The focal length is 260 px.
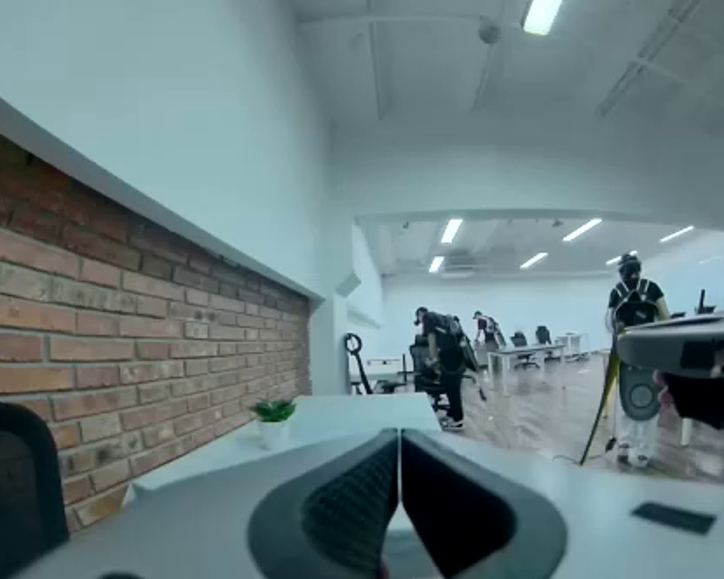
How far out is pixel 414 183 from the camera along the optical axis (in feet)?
7.006

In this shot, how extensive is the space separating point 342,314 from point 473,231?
3185 mm

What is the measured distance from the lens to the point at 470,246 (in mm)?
4610

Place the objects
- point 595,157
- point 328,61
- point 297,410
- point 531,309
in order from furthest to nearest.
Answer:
point 531,309, point 595,157, point 328,61, point 297,410

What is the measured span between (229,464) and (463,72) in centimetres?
294.9

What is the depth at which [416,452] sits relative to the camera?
90mm

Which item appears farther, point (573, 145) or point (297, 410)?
point (573, 145)

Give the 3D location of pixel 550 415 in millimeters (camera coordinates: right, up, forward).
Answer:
(2281, -1574, 2525)

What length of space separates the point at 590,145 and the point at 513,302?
322.6 centimetres

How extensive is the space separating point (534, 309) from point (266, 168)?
513.7 centimetres

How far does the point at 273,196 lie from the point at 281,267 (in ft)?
1.108

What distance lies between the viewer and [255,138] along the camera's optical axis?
3.316ft

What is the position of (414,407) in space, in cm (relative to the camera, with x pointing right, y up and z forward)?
(24.5, -57.7, 119.2)

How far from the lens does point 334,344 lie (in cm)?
192.7

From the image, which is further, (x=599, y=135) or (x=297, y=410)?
(x=599, y=135)

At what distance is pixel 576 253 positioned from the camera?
13.511 ft

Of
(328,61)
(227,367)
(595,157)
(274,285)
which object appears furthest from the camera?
(595,157)

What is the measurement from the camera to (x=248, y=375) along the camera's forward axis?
111.1 centimetres

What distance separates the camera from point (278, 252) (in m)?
1.241

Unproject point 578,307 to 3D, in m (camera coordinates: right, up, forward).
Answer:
(4.361, -0.343, 4.257)

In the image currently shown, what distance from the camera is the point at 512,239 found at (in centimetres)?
431.4

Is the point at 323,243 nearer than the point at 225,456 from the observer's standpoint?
No

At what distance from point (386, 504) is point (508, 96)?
319.1 cm
